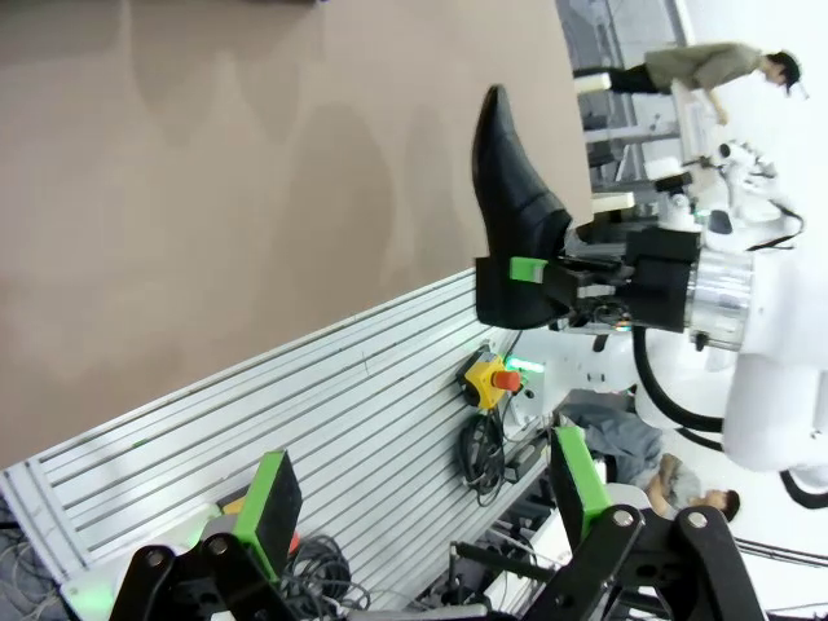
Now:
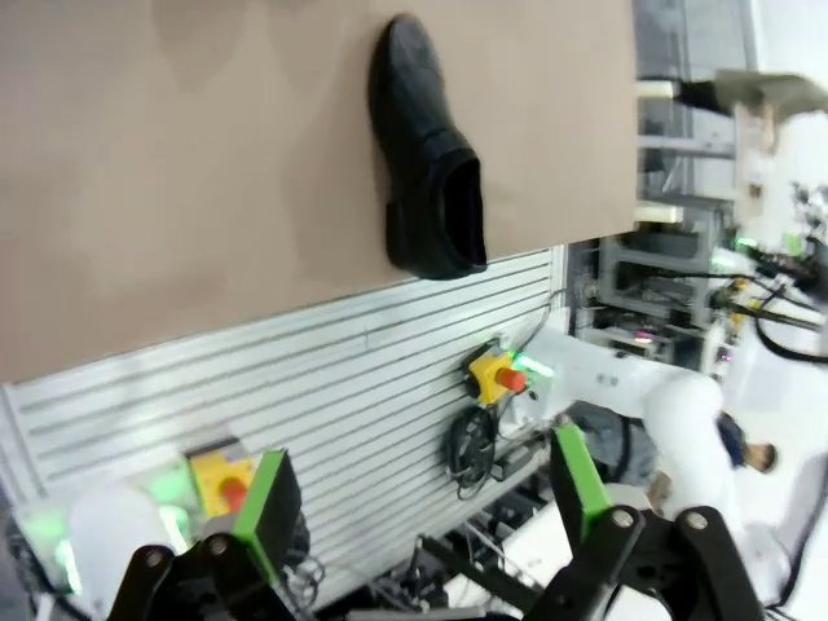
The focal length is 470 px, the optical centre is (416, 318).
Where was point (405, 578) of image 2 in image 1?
[446, 591]
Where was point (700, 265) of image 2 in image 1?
hidden
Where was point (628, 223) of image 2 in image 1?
[588, 216]
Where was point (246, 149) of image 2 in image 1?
[235, 203]
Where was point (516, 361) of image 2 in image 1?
[508, 363]
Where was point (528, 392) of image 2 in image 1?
[524, 391]
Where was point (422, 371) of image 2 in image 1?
[422, 389]
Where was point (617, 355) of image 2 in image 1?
[600, 341]
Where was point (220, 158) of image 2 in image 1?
[214, 214]
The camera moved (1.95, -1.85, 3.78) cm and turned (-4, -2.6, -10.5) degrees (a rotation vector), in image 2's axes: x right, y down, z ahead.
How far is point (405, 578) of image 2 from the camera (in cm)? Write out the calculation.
Same point in image 1: (446, 591)
Lens distortion: too large to triangulate
Depth by eye ≈ 83.0 cm
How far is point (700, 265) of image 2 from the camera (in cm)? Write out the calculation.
Same point in image 1: hidden, so can't triangulate
Depth by eye ≈ 211.8 cm
